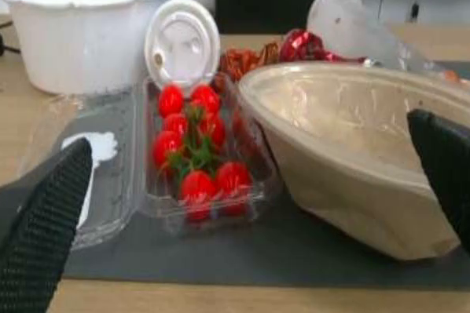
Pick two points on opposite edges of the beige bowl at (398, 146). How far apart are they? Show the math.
Actual size: about 12.4 cm
Edge pixels: (353, 237), (433, 78)
Size in the image = sqrt((433 - 353)^2 + (237 - 78)^2) = 178 px
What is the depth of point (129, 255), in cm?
25.3
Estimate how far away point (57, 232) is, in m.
0.097
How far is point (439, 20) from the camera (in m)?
2.969
